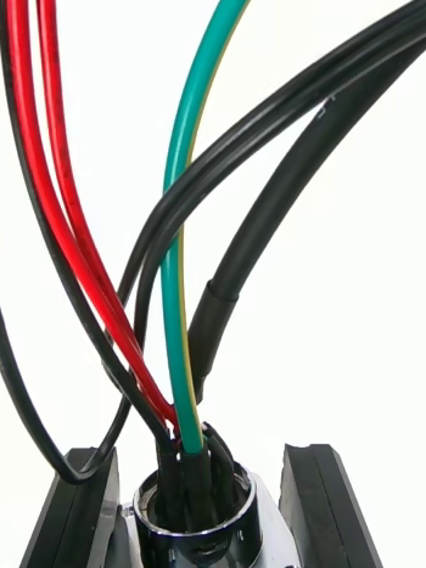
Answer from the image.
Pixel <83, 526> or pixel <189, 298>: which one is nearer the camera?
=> pixel <83, 526>
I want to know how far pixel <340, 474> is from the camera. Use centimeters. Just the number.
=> 9.4
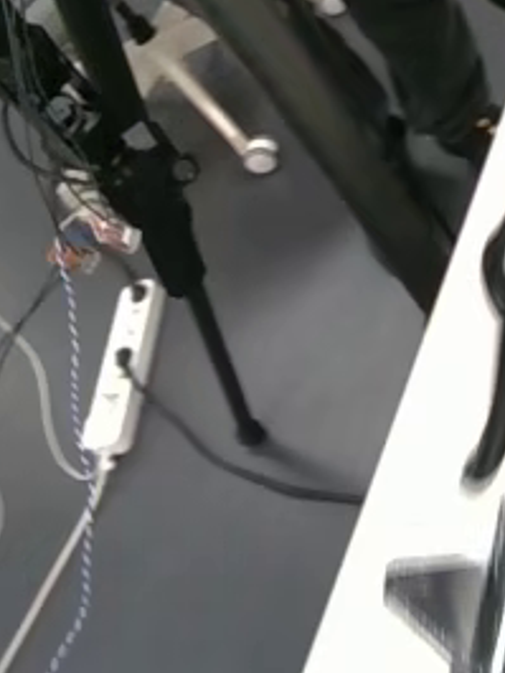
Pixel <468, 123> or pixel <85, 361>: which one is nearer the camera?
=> pixel <468, 123>
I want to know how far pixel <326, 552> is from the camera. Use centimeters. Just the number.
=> 147.5
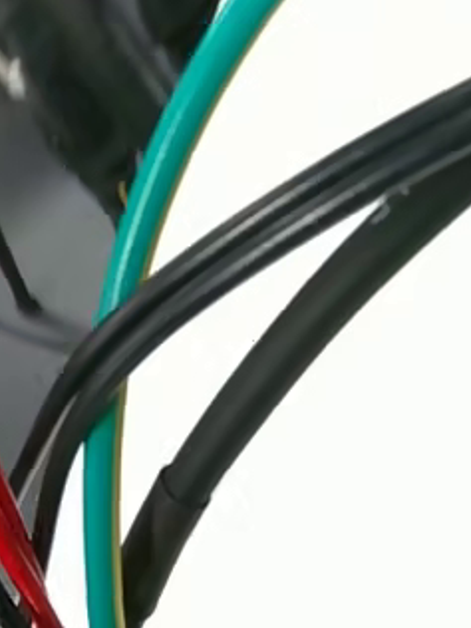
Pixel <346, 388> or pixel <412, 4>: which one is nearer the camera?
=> pixel <346, 388>
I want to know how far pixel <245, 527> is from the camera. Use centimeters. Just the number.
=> 39.8
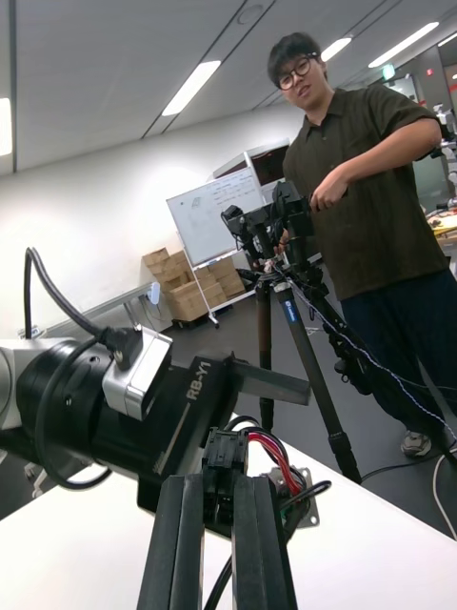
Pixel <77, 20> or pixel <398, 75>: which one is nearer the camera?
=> pixel <77, 20>
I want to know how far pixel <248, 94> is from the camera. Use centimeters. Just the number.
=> 500.8
